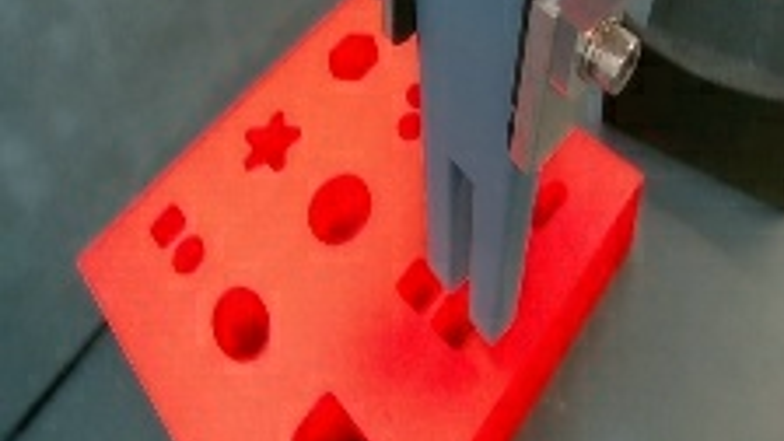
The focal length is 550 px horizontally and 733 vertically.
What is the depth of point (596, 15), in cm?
10.4
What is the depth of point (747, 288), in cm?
30.4
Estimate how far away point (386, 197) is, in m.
0.31
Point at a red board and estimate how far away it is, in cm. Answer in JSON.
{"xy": [274, 299], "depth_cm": 28.5}
